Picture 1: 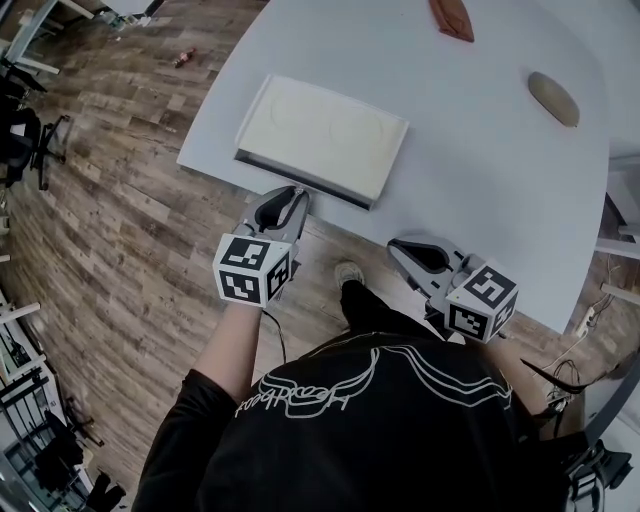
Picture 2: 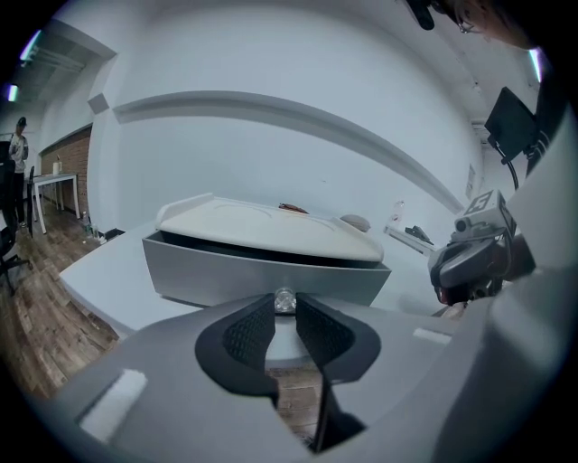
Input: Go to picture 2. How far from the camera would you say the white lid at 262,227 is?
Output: About 14.4 centimeters.
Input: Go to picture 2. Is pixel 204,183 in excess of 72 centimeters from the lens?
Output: Yep.
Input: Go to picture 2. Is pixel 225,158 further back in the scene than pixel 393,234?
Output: Nope.
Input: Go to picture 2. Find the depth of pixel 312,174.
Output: About 104.4 centimeters.
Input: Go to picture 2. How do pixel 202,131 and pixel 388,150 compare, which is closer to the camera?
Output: Pixel 202,131.
